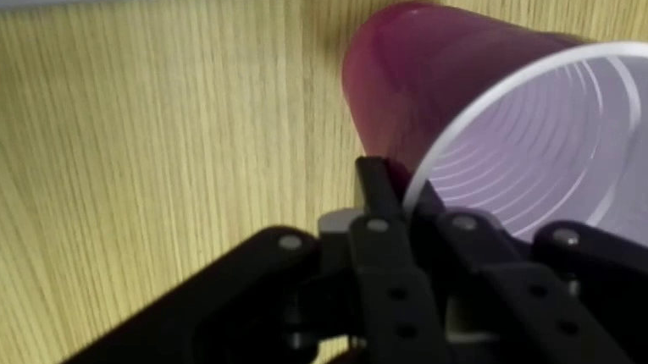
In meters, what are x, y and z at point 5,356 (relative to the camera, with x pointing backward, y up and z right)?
(-0.315, -0.090, -0.165)

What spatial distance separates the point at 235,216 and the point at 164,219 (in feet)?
0.113

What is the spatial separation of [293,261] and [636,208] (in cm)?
12.6

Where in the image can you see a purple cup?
(431, 63)

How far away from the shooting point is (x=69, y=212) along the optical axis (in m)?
0.281

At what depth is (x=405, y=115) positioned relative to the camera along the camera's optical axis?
0.167 m

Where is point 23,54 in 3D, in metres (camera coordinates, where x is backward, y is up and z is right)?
(-0.239, 0.051, -0.122)

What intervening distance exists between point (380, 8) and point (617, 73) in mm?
106

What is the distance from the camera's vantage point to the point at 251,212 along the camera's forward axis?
305 mm

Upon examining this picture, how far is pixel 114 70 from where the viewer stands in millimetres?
251

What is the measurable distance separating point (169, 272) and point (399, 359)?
0.245m

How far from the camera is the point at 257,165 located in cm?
29.2

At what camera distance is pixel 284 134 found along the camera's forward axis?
11.27 inches

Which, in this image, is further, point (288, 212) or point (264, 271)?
point (288, 212)

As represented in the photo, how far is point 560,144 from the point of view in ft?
0.720

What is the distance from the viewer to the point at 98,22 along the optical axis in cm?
24.0

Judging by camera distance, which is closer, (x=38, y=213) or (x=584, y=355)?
(x=584, y=355)

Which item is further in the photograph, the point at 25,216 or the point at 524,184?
the point at 25,216
